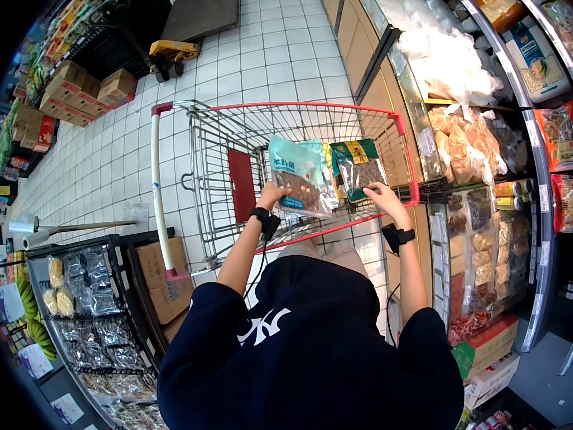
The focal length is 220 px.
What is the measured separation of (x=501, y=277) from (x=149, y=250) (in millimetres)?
1897

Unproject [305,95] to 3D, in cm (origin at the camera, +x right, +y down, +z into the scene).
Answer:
(12.4, -90.0, 149.0)

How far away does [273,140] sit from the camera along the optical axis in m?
0.74

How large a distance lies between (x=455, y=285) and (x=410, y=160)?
536 millimetres

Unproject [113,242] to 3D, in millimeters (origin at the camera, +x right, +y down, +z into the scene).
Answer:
(-878, 140, 846)

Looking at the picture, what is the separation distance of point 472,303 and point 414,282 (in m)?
0.63

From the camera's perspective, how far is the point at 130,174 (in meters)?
1.60

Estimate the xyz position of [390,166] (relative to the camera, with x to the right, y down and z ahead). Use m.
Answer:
(0.441, -0.207, 0.851)

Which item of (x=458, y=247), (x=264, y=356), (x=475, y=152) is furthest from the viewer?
(x=458, y=247)

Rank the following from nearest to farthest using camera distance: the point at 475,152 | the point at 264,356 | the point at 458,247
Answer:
the point at 264,356
the point at 475,152
the point at 458,247

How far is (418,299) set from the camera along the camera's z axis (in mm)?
394

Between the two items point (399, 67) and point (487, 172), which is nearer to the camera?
point (487, 172)

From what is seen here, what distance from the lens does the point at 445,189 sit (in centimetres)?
59.9

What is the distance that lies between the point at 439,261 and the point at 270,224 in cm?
64.9

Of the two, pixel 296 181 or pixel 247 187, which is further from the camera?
pixel 247 187

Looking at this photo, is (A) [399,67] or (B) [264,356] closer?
(B) [264,356]

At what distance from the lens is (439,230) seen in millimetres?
657

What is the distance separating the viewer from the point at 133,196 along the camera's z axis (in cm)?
159.6

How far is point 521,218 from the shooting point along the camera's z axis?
591mm

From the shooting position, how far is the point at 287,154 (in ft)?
2.48

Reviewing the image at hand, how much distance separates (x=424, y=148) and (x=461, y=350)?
96.2 centimetres

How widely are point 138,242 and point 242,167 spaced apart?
819 mm

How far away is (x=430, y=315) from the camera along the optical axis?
32.3 cm
